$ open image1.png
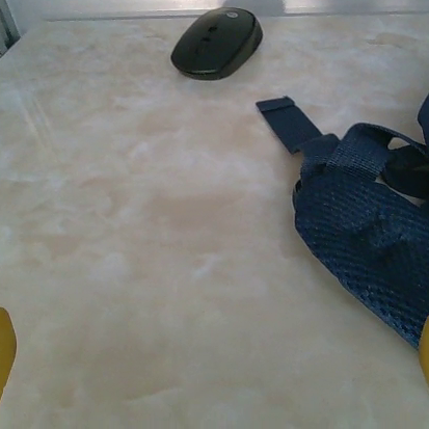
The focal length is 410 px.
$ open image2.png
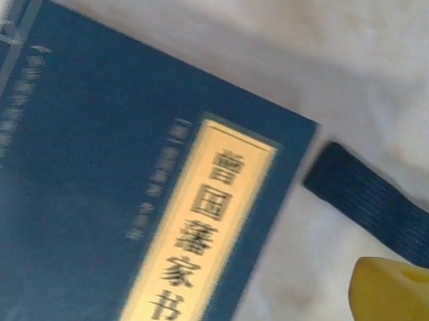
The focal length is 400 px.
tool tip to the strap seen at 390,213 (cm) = 14
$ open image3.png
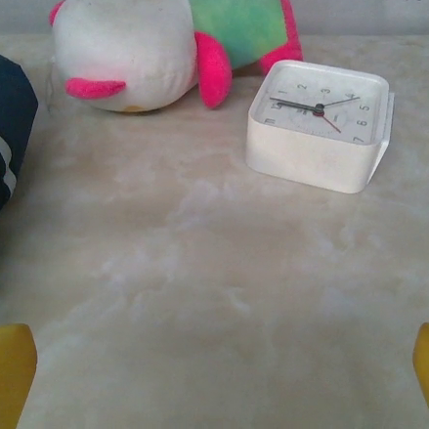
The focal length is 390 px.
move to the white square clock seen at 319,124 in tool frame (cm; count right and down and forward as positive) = (+6, -1, +18)
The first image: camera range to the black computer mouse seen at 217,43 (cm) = 34
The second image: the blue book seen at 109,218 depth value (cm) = 16
